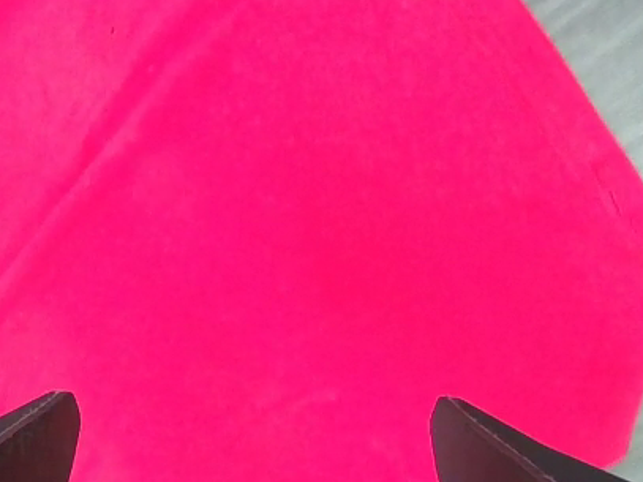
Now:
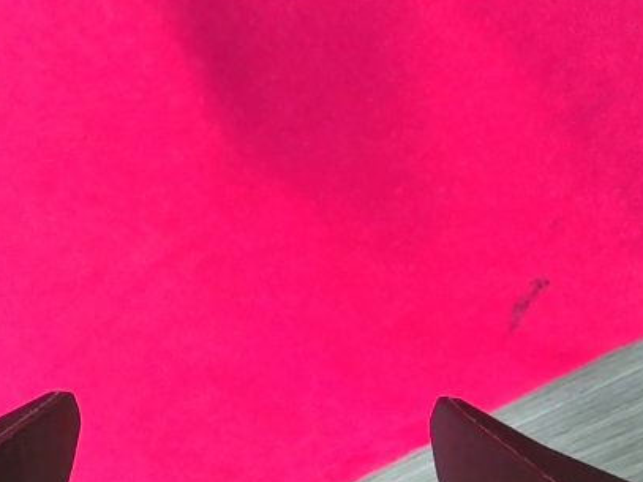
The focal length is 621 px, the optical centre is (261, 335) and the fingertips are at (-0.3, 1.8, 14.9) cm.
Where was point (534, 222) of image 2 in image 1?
[514, 395]
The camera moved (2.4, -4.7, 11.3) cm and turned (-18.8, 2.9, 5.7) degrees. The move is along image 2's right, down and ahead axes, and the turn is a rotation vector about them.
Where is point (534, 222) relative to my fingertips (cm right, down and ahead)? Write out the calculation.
Match in image 1: (514, 395)
Lens distortion: small
Without the rotation = (514, 395) rotated by (18.8, -2.9, -5.7) degrees = (479, 165)
Disparity in y = 165 - 222 = -57 px
Pixels from centre = 165 - 335 = -170 px
Depth = (focal length × move down - pixels from centre × move ahead) / disparity = (621 × (-4.7) - (-170) × 11.3) / (-57) = (-2918.7 - (-1921)) / (-57) = -997.7 / (-57) = 17.5 cm
Right of the camera = (x - centre x) × depth / focal length = (534 - 261) × 17.5 / 621 = 7.7 cm
Down from the camera = (y - centre y) × depth / focal length = (222 - 335) × 17.5 / 621 = -3.2 cm
Offset = (right, down, depth) - fingertips = (7.7, -3.2, 17.5) - (-0.3, 1.8, 14.9) = (8.0, -5.0, 2.6) cm
Between the fingers? no
